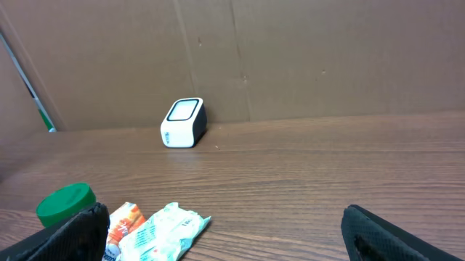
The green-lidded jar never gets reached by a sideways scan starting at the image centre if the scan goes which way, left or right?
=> right
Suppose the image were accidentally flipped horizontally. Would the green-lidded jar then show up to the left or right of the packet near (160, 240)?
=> right
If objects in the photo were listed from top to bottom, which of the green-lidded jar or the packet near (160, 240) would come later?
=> the packet
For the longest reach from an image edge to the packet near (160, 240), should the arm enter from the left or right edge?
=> right
